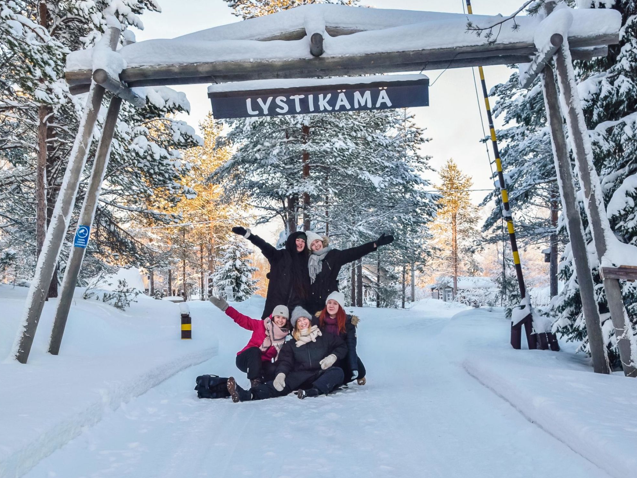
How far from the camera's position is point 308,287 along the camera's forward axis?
749 cm

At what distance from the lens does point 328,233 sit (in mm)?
17518

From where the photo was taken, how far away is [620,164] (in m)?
6.66

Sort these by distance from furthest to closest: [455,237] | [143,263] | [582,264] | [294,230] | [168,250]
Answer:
[455,237]
[168,250]
[294,230]
[143,263]
[582,264]

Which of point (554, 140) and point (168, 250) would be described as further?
point (168, 250)

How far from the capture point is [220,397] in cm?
545

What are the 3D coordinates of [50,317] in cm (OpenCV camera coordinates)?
(-455, 134, 810)

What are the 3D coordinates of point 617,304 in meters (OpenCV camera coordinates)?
(3.35, 0.74, 5.40)

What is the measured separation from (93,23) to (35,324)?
6.58 m

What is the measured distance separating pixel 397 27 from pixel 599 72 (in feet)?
10.5

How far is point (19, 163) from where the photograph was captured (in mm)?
13709

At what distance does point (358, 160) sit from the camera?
16.3m

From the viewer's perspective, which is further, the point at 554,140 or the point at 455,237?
the point at 455,237

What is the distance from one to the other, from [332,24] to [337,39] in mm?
276

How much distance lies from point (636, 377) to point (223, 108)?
588 cm

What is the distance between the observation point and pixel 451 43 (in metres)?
5.98

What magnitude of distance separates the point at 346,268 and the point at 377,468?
2041cm

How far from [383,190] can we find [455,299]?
31405 millimetres

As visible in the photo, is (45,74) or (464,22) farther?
(45,74)

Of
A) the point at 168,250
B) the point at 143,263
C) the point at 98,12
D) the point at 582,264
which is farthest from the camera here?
the point at 168,250

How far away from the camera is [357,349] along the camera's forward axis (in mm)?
11038

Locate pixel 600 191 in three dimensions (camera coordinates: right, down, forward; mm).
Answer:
(3213, -539, 5474)

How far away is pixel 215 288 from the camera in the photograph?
25768 millimetres
